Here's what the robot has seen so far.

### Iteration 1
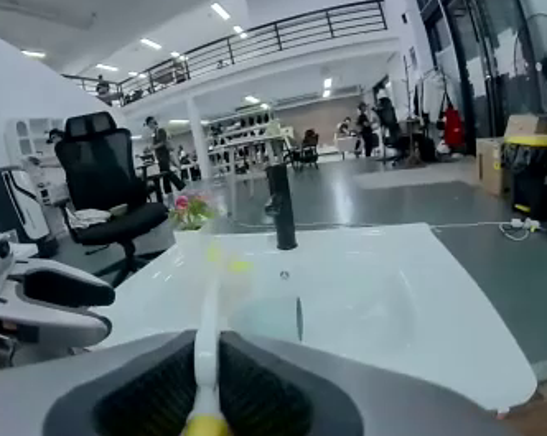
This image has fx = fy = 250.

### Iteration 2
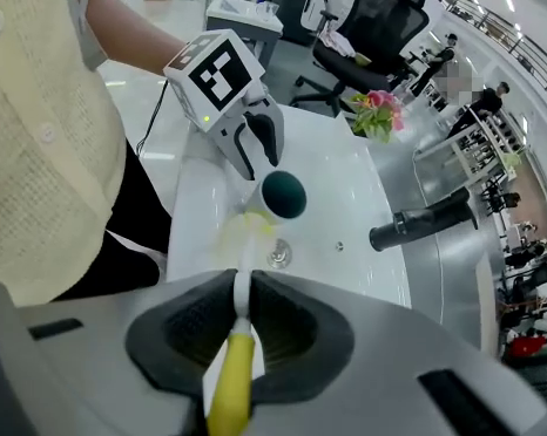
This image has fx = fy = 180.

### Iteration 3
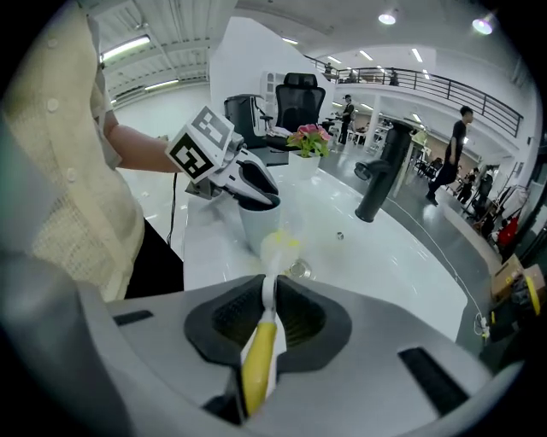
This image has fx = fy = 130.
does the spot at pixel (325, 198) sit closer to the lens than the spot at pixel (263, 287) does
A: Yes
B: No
B
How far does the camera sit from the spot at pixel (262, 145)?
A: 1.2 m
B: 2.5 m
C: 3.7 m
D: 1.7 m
B
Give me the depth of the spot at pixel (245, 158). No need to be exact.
0.2 m
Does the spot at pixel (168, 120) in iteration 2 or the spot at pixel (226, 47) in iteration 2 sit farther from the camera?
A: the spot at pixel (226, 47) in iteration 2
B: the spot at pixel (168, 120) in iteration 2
B
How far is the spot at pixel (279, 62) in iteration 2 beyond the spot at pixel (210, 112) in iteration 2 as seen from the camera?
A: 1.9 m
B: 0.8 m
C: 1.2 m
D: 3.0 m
C
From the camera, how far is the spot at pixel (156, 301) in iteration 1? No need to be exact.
0.4 m
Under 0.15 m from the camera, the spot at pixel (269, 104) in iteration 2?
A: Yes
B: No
B
